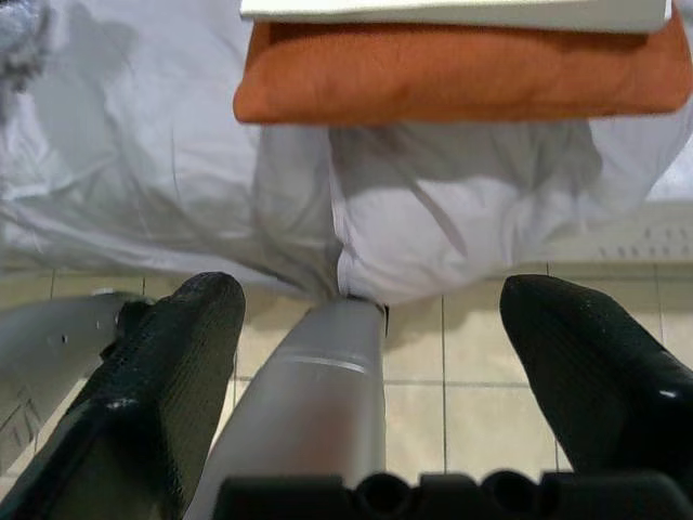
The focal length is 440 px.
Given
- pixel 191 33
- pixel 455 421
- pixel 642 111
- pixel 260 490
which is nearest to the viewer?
pixel 260 490

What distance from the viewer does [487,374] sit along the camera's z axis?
78.6cm

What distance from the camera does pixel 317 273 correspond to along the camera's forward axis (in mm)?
437

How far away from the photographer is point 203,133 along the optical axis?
0.359 meters

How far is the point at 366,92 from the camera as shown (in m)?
0.228

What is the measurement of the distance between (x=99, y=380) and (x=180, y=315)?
1.8cm

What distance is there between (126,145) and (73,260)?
155 millimetres

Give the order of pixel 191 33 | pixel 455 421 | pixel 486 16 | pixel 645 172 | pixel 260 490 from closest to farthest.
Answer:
pixel 260 490, pixel 486 16, pixel 645 172, pixel 191 33, pixel 455 421

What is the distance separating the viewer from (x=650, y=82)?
0.728ft

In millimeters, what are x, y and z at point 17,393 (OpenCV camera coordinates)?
(-241, 101, 321)

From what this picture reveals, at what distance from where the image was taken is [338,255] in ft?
1.302

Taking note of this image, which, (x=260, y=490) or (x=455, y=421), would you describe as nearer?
(x=260, y=490)

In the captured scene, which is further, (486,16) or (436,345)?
(436,345)

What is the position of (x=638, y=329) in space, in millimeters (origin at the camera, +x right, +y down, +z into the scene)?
(46, 12, 69)

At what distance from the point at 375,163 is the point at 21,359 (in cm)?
31.2

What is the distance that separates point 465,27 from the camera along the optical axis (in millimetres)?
211

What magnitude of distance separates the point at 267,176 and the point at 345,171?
0.071 metres

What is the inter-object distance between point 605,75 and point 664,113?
4.3 cm

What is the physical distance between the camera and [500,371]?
0.785 meters

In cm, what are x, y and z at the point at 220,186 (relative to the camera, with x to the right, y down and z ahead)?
(-10.6, -5.7, 36.9)

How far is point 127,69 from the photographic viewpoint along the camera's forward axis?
1.191ft

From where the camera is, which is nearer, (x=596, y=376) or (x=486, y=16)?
(x=596, y=376)

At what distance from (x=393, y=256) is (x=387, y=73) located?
161 mm
